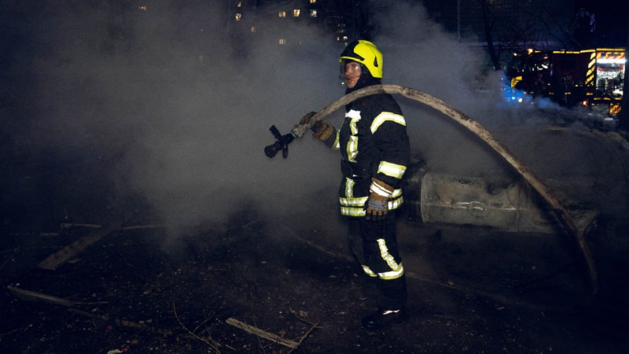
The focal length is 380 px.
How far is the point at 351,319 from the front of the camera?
314 cm

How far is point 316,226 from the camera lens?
5.23 metres

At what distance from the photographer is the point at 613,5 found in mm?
16203

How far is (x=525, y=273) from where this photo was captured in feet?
12.6

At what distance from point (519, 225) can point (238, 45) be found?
561 centimetres

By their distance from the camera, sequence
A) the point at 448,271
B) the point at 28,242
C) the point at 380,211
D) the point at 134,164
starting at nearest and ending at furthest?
1. the point at 380,211
2. the point at 448,271
3. the point at 28,242
4. the point at 134,164

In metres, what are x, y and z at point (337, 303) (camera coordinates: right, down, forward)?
(0.21, 1.12, 3.39)

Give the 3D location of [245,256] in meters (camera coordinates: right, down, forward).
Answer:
(-0.77, 0.89, 4.27)

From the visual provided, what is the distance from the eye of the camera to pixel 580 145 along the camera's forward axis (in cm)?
447

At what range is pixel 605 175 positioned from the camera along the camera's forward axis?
4.07 metres

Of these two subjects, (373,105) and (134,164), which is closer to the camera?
(373,105)

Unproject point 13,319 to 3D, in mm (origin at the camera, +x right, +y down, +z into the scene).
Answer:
(-2458, 1166, 3117)

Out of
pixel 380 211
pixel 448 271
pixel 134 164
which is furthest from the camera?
pixel 134 164

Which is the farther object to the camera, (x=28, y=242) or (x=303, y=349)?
(x=28, y=242)

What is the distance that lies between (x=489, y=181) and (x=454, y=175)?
1.30ft

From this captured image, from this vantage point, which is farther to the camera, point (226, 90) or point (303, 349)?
point (226, 90)

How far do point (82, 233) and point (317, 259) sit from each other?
10.2ft

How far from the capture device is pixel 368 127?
9.34 feet

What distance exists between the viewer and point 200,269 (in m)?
3.97

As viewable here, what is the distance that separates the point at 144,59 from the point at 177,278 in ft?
13.2

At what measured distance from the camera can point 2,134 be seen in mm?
5344

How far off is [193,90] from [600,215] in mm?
6190

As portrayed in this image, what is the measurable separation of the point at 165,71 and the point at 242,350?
5183 mm
